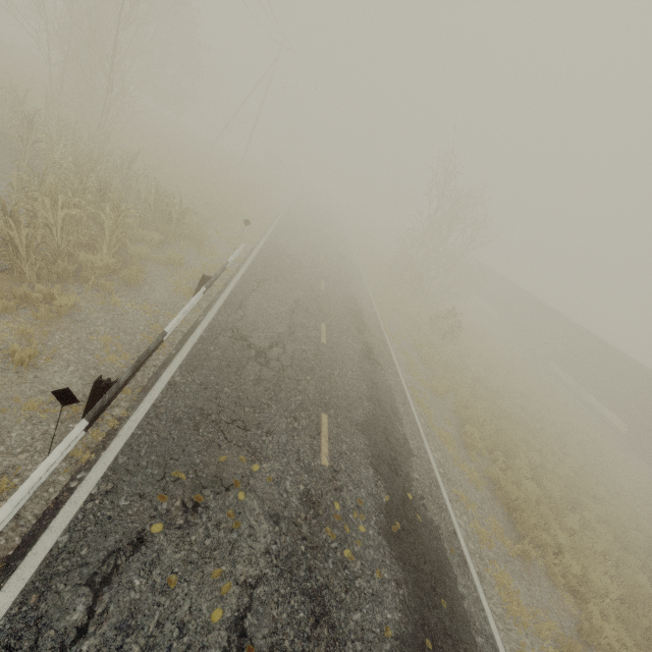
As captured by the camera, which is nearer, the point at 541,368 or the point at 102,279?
the point at 102,279

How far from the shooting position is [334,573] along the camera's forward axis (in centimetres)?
506

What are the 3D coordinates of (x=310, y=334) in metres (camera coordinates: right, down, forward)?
(-0.55, 0.30, 11.27)

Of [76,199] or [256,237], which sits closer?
[76,199]

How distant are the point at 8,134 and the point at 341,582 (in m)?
18.4

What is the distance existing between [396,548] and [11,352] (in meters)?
7.52

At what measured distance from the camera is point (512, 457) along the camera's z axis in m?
12.9

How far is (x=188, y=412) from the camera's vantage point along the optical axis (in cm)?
614

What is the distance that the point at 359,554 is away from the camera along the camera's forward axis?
218 inches

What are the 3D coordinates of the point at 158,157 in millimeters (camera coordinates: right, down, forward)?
(-10434, -10497, 20297)

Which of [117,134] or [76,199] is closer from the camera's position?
[76,199]

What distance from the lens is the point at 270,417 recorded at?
23.2ft

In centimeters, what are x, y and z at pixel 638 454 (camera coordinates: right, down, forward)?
(2167, 894, 2262)

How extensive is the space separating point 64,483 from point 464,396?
15.1 metres

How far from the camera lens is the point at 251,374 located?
793 centimetres

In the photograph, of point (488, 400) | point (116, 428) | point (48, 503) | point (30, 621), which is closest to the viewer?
point (30, 621)

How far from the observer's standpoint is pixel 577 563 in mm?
8789

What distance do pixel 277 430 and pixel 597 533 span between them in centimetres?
1160

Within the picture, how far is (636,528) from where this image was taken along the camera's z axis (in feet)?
41.6

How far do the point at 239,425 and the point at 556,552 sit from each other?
9.67 meters

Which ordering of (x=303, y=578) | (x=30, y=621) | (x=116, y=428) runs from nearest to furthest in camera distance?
(x=30, y=621) → (x=303, y=578) → (x=116, y=428)
